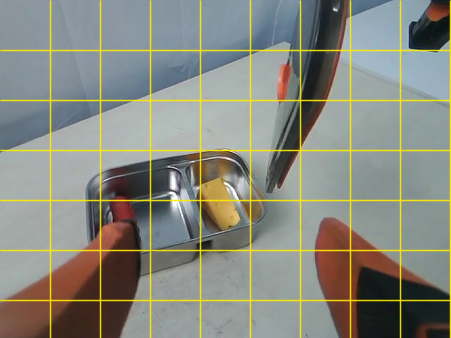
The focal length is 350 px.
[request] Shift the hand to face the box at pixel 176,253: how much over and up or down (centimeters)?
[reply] 5.8cm to the left and 17.8cm down
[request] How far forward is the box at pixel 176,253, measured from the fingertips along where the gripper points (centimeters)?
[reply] 23.6cm
